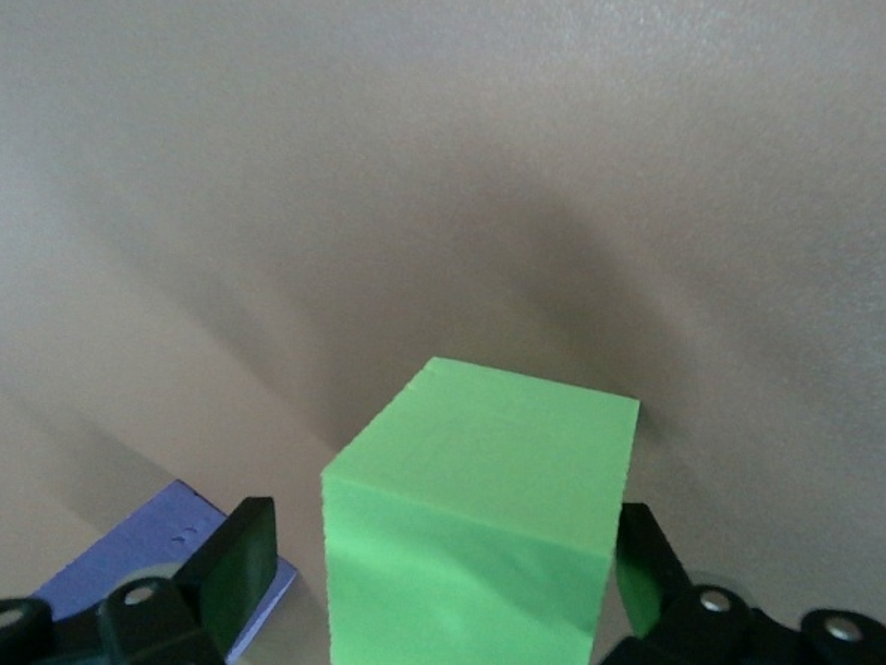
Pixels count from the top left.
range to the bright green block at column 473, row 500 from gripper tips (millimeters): 55
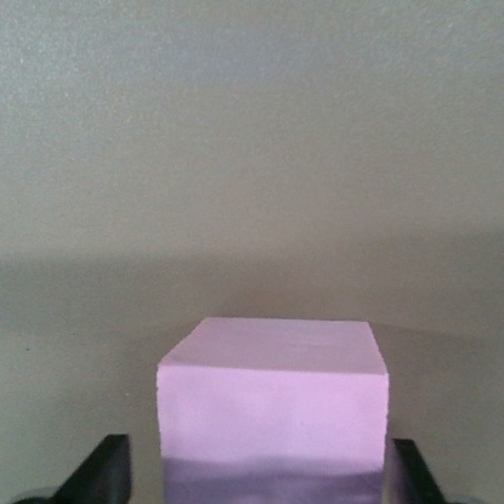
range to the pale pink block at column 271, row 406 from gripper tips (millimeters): 55
